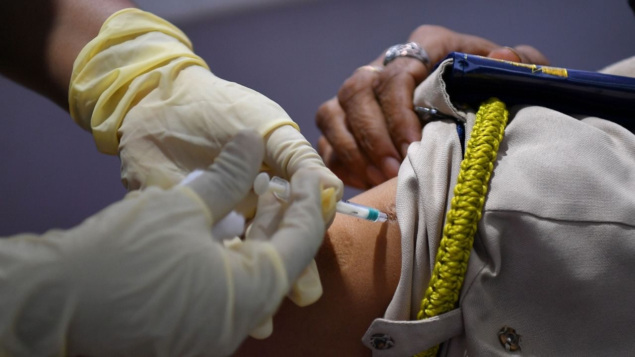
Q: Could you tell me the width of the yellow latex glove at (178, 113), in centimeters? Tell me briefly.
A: About 9.6 cm.
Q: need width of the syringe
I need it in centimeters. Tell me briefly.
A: 1.1 cm or so.
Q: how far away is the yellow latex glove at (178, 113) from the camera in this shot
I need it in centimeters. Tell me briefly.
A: 38.4 cm.
